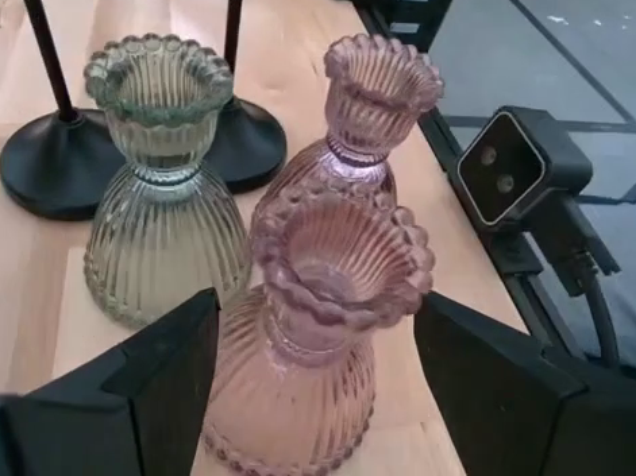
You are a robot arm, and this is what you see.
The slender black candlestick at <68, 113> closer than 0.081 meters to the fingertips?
no
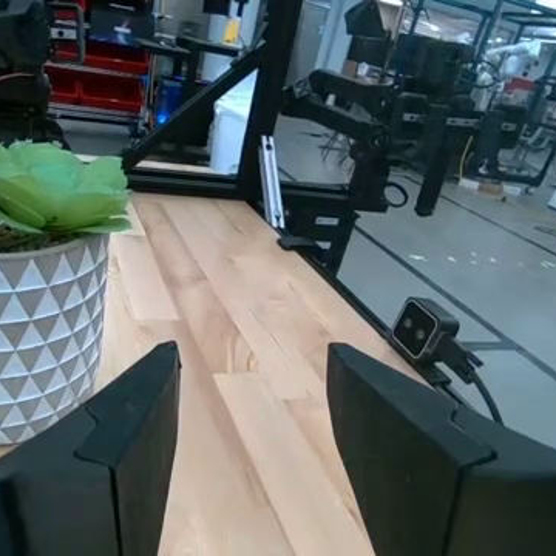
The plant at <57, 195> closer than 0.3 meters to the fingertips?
yes
